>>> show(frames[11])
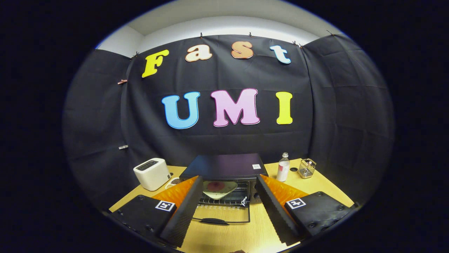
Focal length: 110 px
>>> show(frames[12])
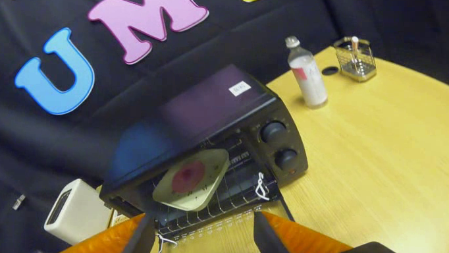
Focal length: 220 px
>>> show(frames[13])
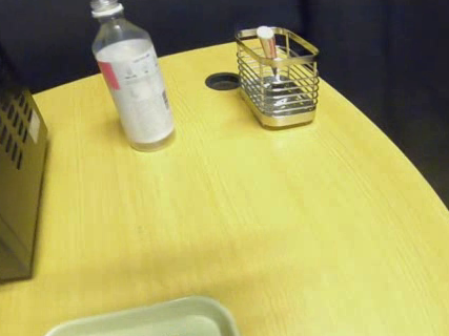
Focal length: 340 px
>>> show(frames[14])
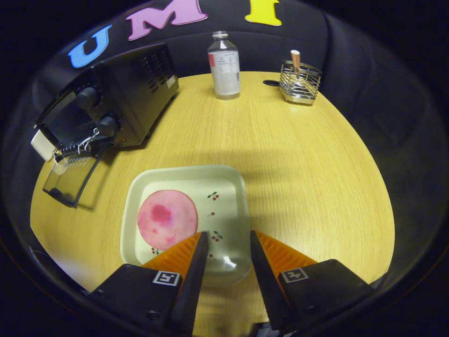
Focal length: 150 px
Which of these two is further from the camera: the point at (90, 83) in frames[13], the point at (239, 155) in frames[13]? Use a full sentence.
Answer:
Comparing the point at (239, 155) in frames[13] and the point at (90, 83) in frames[13], the more distant object is the point at (90, 83) in frames[13].
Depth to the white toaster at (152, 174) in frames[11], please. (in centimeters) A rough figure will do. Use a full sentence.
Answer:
The distance between the lens and the white toaster at (152, 174) in frames[11] is 47 cm.
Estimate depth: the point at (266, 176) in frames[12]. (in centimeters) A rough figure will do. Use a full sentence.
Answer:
The range from the camera to the point at (266, 176) in frames[12] is 33 cm.
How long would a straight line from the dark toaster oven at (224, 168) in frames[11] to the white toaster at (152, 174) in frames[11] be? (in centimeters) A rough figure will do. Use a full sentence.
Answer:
The dark toaster oven at (224, 168) in frames[11] and the white toaster at (152, 174) in frames[11] sit about 40 cm from each other.
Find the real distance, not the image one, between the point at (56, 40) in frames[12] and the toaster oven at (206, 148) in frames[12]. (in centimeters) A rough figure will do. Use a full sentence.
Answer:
The actual distance between the point at (56, 40) in frames[12] and the toaster oven at (206, 148) in frames[12] is close to 74 cm.
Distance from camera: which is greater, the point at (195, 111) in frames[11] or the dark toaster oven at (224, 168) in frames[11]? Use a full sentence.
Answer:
Out of the point at (195, 111) in frames[11] and the dark toaster oven at (224, 168) in frames[11], the one further from the camera is the point at (195, 111) in frames[11].
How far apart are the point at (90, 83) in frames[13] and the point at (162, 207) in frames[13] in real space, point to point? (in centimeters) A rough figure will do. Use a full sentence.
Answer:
The direct distance between the point at (90, 83) in frames[13] and the point at (162, 207) in frames[13] works out to 34 cm.
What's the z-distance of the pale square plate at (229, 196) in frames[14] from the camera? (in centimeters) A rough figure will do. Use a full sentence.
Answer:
The pale square plate at (229, 196) in frames[14] lies at roughly 18 cm from the camera.
